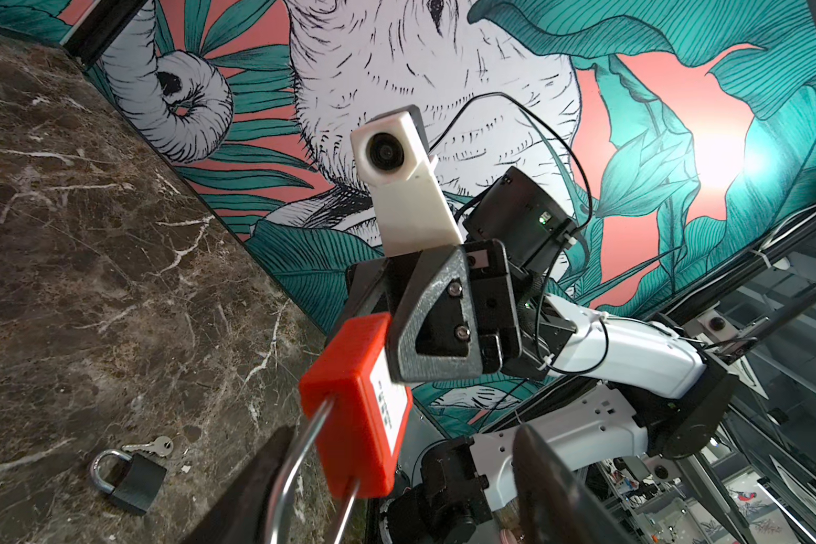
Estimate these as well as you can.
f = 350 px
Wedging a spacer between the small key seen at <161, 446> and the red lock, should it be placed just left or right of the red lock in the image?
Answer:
Left.
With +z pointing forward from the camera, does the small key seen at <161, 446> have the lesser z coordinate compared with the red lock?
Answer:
No.
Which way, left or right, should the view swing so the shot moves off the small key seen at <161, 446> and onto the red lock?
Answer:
Right.
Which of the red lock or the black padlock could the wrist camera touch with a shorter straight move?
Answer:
The red lock.
